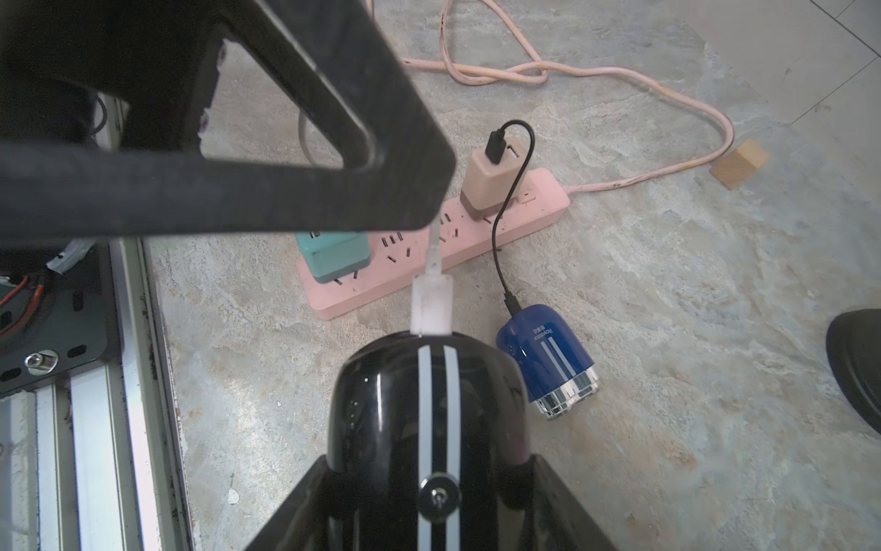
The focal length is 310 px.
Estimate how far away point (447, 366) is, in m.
0.075
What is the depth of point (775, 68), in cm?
38.6
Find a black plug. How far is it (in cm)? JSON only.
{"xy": [497, 144], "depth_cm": 20.3}
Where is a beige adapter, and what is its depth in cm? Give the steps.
Location: (487, 180)
Edge pixels: (468, 165), (510, 186)
Size in the image = √((510 - 468)² + (186 - 165)²) = 47 px
True size ≈ 3.4 cm
Depth = focal length × true size / size in the image = 310 × 3.4 / 47 = 22.4 cm
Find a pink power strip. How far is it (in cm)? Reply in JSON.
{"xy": [539, 205], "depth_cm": 26.5}
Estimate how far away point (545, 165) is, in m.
0.321
